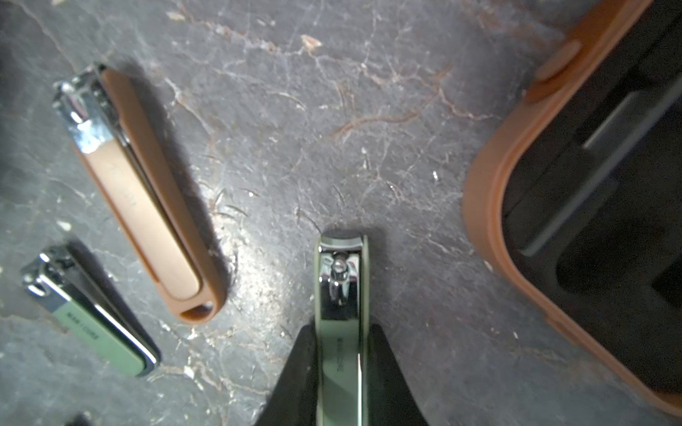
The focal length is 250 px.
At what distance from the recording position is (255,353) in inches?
4.12

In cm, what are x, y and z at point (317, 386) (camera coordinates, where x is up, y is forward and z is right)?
(-5.5, 8.9, -0.8)

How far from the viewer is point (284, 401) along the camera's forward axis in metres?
0.066

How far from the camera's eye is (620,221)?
7.7 cm

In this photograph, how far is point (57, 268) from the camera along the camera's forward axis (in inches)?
3.73

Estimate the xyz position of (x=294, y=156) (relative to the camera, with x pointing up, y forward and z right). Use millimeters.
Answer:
(19, 93, -17)

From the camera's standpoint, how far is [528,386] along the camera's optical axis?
4.01 inches

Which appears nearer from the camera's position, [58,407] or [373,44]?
[373,44]

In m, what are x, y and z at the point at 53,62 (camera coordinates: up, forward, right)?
(0.051, 0.091, -0.105)

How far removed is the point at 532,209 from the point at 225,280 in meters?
0.108

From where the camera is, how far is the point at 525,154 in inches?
2.84

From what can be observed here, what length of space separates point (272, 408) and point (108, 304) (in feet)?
0.273

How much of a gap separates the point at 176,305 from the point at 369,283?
0.232 ft

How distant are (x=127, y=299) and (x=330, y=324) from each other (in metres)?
0.083

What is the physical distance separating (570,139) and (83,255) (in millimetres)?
173

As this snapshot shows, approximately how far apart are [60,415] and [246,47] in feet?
0.529

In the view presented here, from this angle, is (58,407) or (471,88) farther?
(58,407)

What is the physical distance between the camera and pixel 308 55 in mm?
87

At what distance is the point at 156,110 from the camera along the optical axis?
0.302ft

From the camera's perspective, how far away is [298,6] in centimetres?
8.5

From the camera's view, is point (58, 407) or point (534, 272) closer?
point (534, 272)
